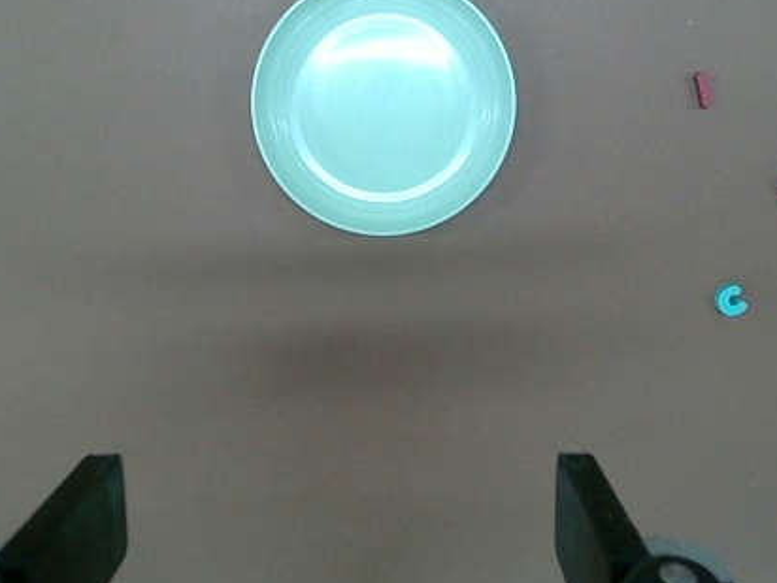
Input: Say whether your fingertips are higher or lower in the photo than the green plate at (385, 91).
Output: In the photo, the fingertips appear lower than the green plate at (385, 91).
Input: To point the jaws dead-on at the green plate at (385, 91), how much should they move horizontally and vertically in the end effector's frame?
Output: Move the gripper 0.3 in to the right and 4.1 in up.
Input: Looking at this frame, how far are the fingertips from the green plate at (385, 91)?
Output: It measures 16.7 in.
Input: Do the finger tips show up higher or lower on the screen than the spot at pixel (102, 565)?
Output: In the picture, the finger tips appear higher than the spot at pixel (102, 565).
